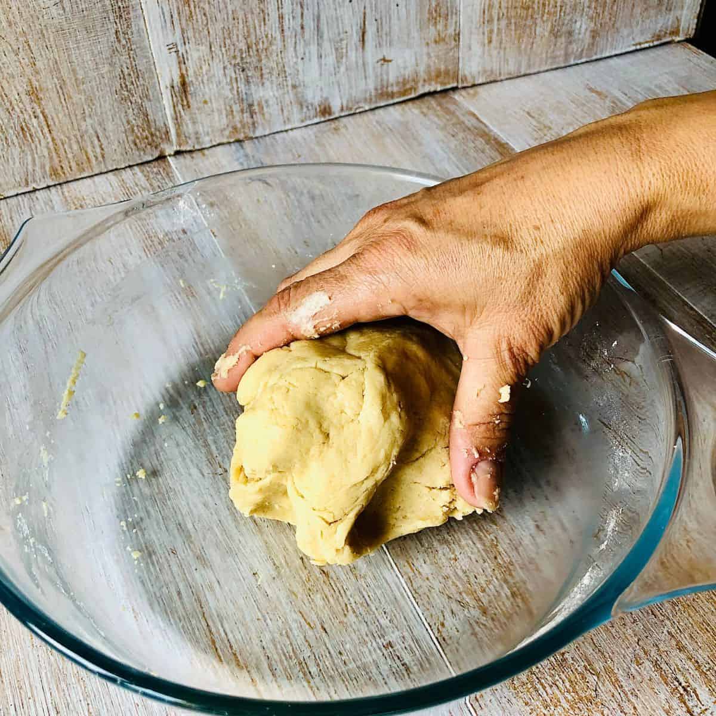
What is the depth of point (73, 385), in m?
0.39
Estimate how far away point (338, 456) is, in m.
0.33
